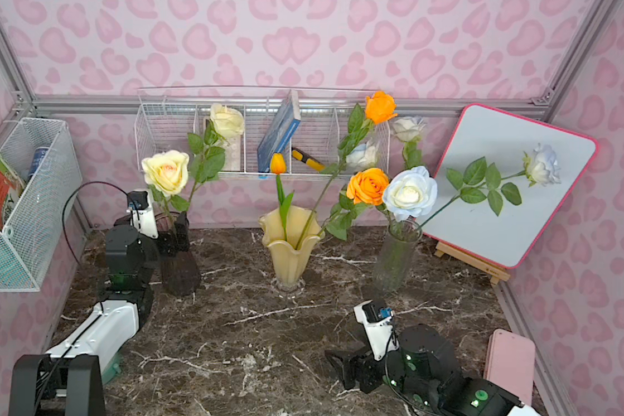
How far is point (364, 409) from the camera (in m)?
0.885
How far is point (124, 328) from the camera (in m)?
0.630
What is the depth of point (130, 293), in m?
0.694
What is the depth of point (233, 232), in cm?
122.7
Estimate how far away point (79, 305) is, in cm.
106.3
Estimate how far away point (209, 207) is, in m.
1.232
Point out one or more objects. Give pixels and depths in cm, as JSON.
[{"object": "yellow utility knife", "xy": [300, 154], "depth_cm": 99.8}]
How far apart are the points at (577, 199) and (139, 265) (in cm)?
93.8
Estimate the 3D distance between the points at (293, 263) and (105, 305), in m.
0.441
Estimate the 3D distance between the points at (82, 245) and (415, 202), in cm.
97.9
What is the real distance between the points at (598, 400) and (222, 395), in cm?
78.0
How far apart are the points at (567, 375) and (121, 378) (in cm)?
101.4
